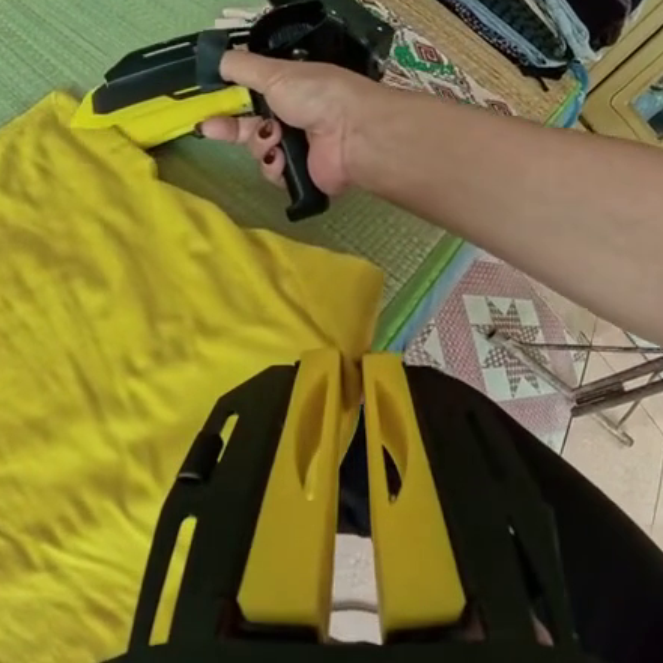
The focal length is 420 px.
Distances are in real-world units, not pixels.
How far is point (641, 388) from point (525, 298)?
63.5 cm

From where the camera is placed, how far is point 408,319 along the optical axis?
0.475 meters

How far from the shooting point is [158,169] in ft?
1.464

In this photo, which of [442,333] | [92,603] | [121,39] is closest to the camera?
[92,603]

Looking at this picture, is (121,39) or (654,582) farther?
(121,39)

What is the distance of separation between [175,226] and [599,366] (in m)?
1.932

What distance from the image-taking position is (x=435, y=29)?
2.909ft

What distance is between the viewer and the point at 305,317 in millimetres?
388

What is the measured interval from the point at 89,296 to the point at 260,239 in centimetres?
16.9

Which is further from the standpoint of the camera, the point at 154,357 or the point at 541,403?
the point at 541,403

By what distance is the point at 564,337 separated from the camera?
1754 millimetres

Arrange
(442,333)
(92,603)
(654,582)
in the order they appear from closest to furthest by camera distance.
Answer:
1. (92,603)
2. (654,582)
3. (442,333)

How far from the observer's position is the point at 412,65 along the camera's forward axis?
70.0cm

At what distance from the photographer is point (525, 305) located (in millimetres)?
1708

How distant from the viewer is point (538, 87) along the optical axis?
98.0 cm

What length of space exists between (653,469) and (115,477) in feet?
8.084

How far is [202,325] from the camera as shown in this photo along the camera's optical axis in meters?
0.362

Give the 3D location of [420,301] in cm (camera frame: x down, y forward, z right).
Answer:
(-3.7, 49.4, 10.4)

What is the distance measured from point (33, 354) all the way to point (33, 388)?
0.098 ft

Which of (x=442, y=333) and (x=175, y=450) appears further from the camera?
(x=442, y=333)

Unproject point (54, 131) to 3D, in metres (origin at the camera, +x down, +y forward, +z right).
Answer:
(-0.235, 0.404, -0.318)

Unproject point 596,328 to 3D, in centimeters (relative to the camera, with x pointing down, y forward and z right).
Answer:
(-4.0, 191.3, 134.6)

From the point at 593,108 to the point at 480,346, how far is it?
1185 mm
